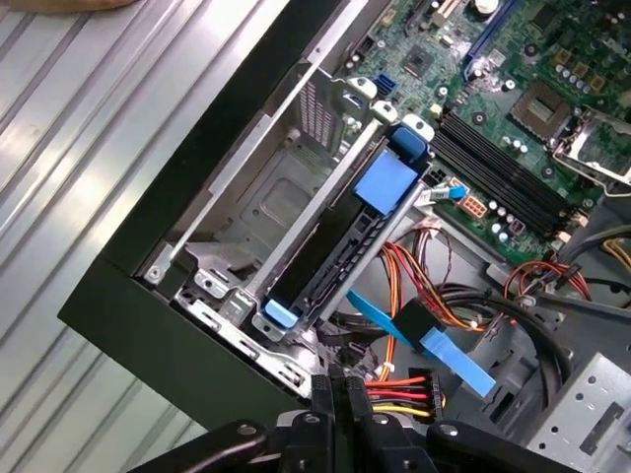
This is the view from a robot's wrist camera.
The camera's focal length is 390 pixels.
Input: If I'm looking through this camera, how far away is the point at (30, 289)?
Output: 348 mm
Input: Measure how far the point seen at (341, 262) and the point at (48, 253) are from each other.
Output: 295 mm
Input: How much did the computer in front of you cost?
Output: I can't tell what it cost from the photo.
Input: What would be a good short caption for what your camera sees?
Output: Gripper above an open desktop computer
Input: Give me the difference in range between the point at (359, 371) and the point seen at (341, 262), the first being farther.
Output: 84 mm
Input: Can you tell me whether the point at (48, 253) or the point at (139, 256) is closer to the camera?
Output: The point at (139, 256)
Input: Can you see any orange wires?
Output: Yes, several orange wires.
